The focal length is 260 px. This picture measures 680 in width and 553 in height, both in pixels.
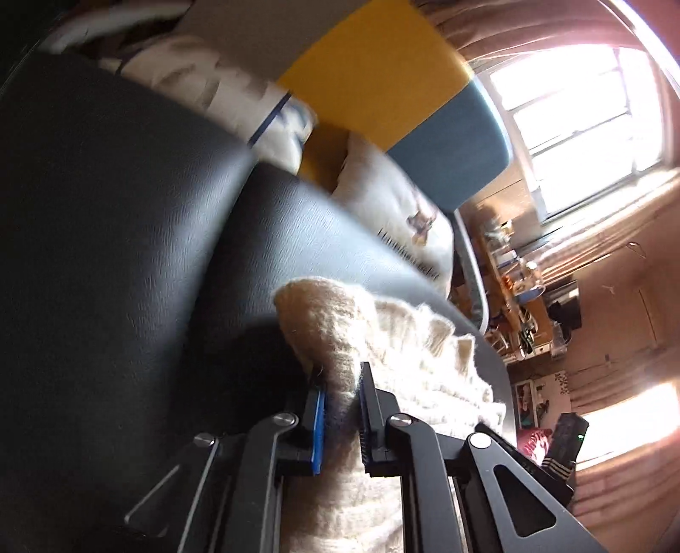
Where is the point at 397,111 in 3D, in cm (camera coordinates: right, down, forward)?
(15.8, -50.5, 56.9)

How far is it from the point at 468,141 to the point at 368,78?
365mm

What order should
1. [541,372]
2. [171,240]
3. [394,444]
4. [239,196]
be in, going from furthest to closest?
[541,372] → [239,196] → [171,240] → [394,444]

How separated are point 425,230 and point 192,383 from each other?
0.598 m

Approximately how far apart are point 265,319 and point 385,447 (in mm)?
98

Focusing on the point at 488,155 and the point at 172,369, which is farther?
the point at 488,155

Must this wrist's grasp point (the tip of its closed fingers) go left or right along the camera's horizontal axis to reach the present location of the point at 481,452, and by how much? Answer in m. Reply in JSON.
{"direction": "right", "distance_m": 0.042}

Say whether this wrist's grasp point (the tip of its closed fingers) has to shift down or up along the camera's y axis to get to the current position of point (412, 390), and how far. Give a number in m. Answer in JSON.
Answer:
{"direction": "down", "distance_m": 0.029}

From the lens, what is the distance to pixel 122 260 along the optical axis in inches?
3.78

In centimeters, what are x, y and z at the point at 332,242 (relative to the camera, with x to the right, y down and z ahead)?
(-0.5, -4.3, 20.2)

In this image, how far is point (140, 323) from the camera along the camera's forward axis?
95 millimetres

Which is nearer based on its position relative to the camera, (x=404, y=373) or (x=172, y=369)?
(x=172, y=369)

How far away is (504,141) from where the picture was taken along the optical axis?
62.2 centimetres

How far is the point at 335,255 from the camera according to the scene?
7.87 inches

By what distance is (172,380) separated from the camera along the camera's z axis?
0.099m

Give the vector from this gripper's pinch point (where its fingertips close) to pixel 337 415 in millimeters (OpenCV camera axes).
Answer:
(0, 12, -34)

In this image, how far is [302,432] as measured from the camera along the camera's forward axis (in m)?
0.074

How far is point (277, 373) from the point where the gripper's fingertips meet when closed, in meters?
0.035

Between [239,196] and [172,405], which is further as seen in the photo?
[239,196]

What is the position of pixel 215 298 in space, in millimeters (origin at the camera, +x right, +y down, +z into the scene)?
(-66, 1, 128)

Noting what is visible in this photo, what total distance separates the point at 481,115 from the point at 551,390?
8.678ft

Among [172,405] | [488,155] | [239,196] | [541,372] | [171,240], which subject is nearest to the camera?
[172,405]

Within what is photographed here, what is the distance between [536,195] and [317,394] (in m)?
1.573

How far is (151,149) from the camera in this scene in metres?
0.119

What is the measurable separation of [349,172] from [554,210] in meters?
1.407

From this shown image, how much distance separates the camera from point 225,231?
0.146 metres

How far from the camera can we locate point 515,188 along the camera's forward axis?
104.3 centimetres
